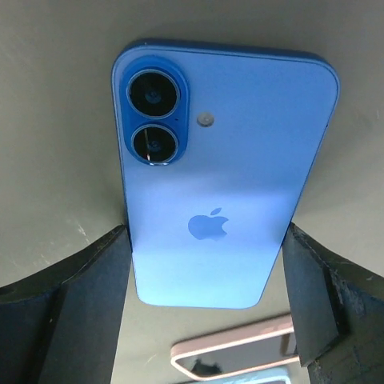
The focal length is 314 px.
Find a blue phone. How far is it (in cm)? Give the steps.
Location: (221, 200)
Endpoints: (122, 169), (303, 186)
Apparent span = sqrt((303 - 122)^2 + (186 - 169)^2) = 182 px
Actual span: about 7.0 cm
Depth = focal length * actual span / apparent span = 314 * 7.0 / 182 = 12.1 cm
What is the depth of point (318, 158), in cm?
13.6
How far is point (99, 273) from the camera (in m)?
0.102
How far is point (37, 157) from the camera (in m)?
0.120
